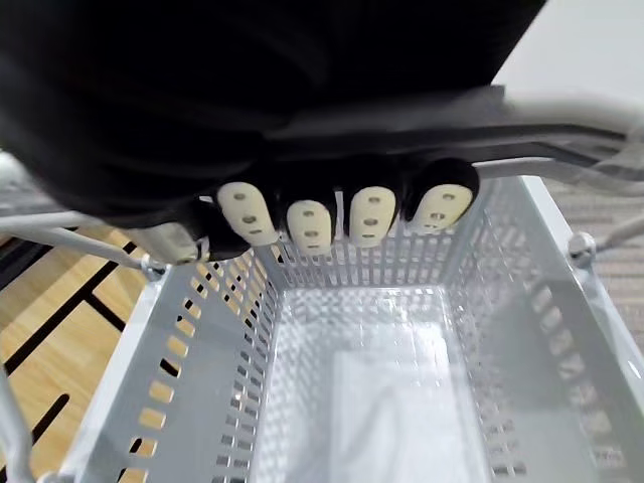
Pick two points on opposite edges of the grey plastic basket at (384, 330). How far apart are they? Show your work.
Real size: about 24.5 cm
Opposite edges: (125, 330), (626, 330)
Apparent size = 626 - 125 = 501 px
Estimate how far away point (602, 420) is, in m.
0.126
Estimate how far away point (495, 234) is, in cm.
23.2
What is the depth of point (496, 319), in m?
0.239
